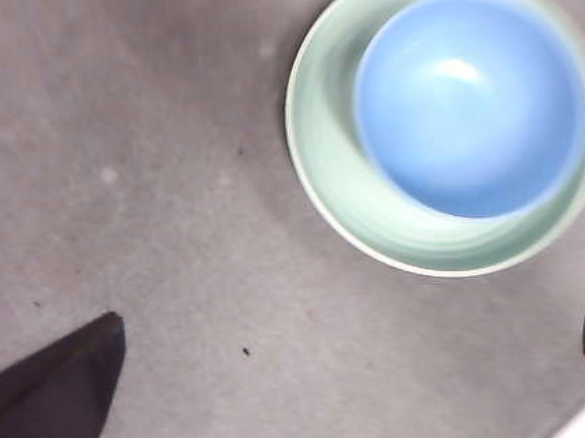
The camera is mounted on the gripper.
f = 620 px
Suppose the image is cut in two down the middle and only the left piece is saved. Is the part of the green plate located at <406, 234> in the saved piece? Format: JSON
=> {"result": "no"}
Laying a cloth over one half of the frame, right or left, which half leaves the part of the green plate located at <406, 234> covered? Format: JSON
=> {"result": "right"}
